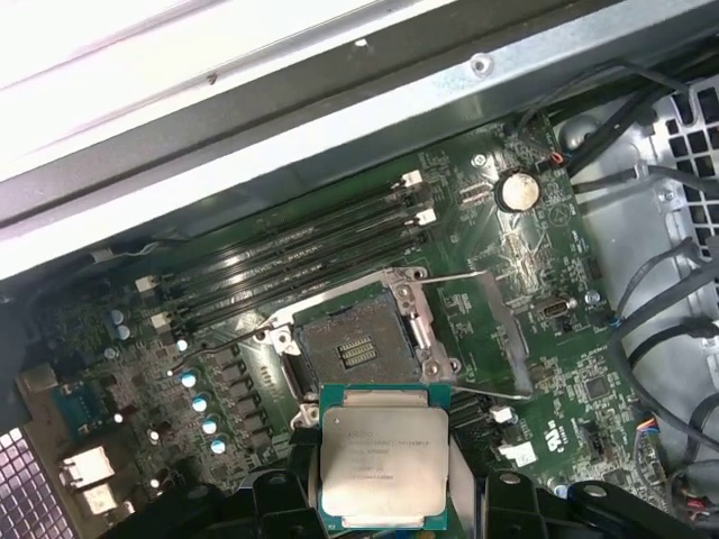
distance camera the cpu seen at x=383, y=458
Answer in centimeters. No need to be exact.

14 centimeters

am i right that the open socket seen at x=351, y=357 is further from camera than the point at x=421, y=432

yep

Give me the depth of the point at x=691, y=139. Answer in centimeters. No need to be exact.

24 centimeters

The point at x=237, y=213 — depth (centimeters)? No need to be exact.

24 centimeters

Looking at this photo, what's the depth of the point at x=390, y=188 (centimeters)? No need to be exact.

24 centimeters

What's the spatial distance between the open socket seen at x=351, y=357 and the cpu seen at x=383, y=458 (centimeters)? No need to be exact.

11 centimeters

